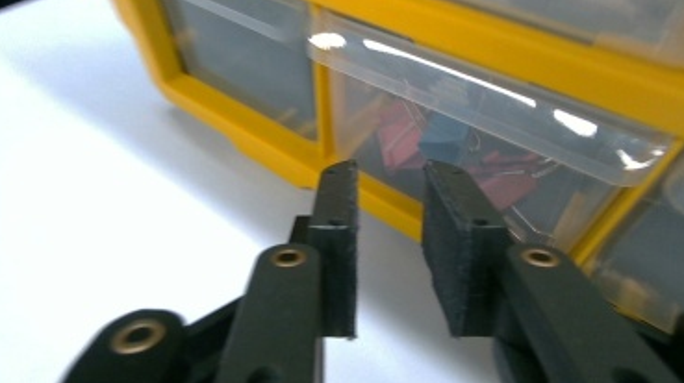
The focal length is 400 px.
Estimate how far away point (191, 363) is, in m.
0.06
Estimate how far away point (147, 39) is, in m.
0.23
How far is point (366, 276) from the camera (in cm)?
19.1
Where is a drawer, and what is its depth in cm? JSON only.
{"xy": [549, 154], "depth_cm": 12.0}
